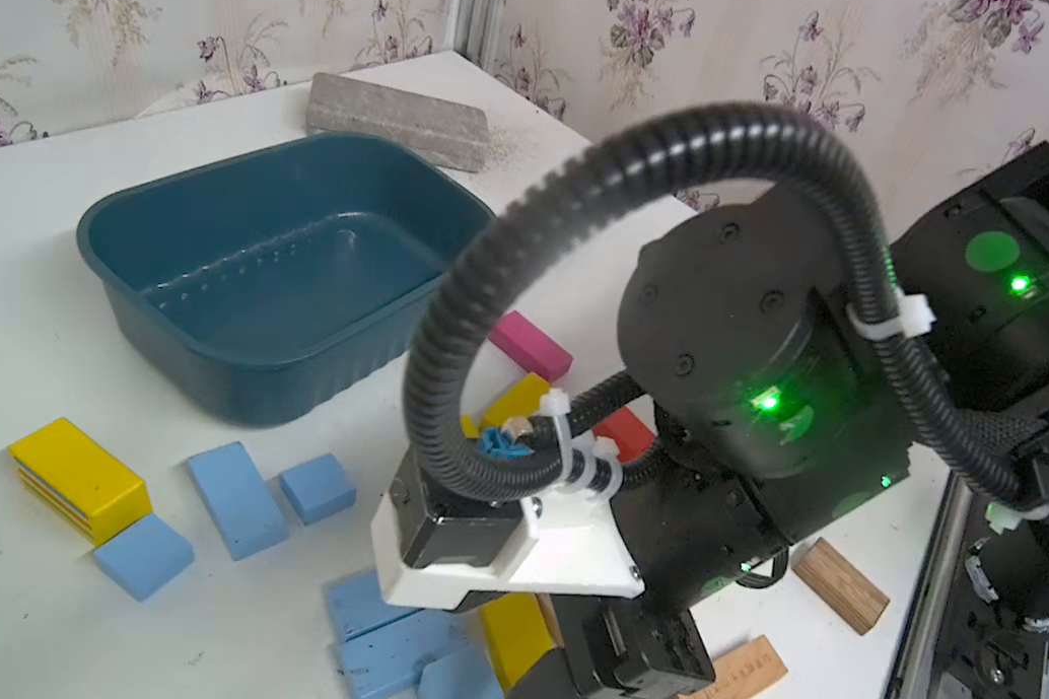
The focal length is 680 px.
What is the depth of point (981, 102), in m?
0.647
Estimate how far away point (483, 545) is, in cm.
18.9
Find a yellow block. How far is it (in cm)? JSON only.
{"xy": [73, 475], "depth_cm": 33.0}
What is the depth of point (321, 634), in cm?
34.8
